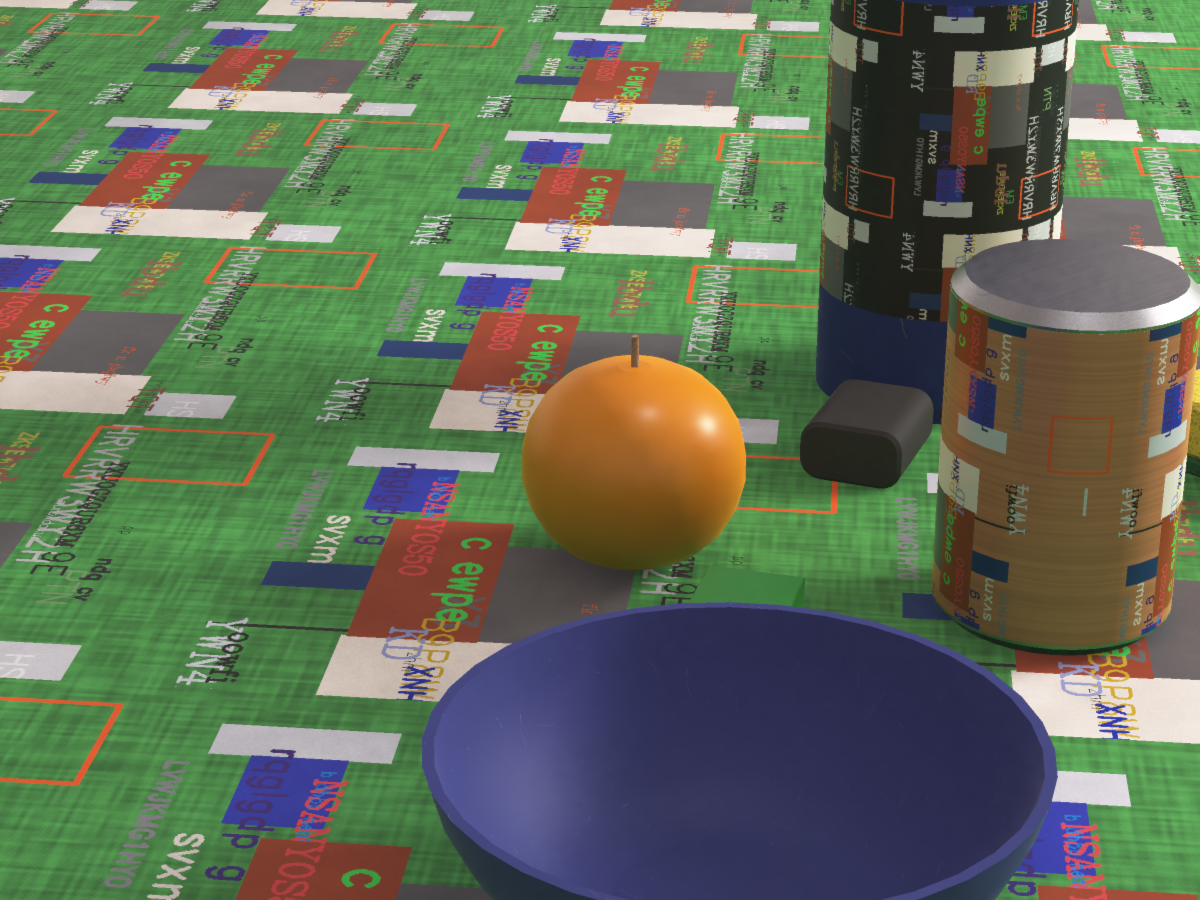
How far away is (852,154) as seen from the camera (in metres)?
0.925

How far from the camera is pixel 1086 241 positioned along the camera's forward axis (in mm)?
794

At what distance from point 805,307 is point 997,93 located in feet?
0.598

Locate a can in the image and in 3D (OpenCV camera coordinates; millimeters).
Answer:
(1064, 444), at (135, -2, 748)

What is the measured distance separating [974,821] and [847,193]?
340mm

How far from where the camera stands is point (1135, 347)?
2.419 feet

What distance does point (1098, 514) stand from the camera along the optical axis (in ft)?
2.481

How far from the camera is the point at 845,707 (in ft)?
2.260

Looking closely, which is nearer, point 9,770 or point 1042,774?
point 1042,774

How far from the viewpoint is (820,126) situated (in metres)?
1.304

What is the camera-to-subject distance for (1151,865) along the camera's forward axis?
0.672 meters

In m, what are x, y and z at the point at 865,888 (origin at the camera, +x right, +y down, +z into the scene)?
(0.067, 0.111, 0.652)

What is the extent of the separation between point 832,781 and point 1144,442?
0.149m

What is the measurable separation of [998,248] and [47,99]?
69.9 centimetres

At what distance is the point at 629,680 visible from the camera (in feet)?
2.271

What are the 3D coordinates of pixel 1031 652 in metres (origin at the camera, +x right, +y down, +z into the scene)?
(0.130, 0.061, 0.780)

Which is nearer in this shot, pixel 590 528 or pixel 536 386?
pixel 590 528

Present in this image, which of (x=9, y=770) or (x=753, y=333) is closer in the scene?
(x=9, y=770)
